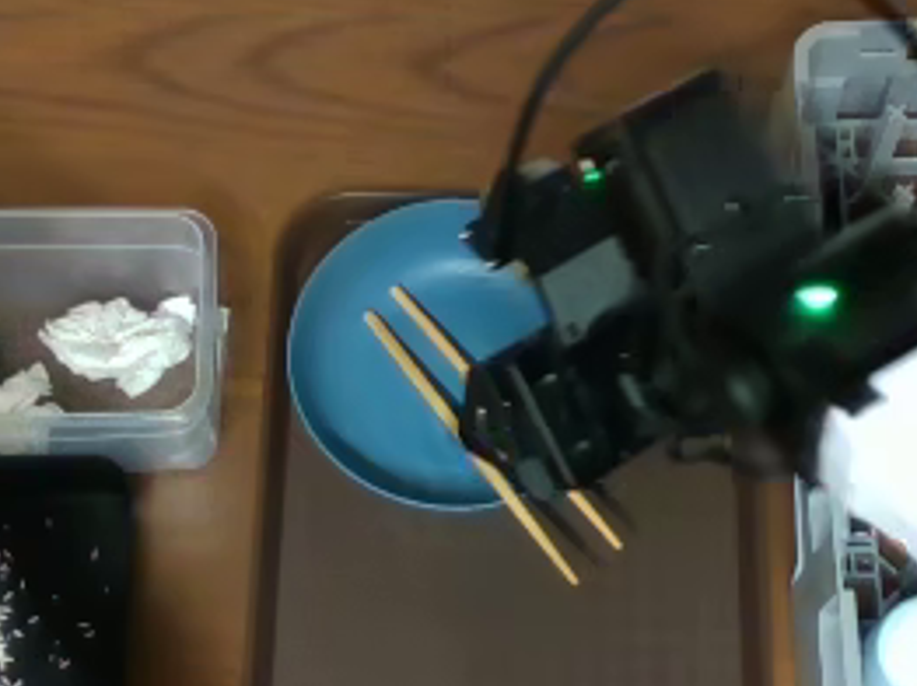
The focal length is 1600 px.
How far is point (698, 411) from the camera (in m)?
0.63
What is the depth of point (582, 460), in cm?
67.7
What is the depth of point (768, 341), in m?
0.52
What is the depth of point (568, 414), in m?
0.68
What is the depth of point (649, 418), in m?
0.66
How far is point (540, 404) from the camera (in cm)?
66.9
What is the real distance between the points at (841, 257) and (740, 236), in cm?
5.1
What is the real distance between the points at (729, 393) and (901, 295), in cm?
6.4
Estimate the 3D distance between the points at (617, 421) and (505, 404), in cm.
4.9
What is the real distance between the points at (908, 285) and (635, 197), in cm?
11.5
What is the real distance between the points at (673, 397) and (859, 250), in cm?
11.8
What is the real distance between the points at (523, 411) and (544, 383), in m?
0.02
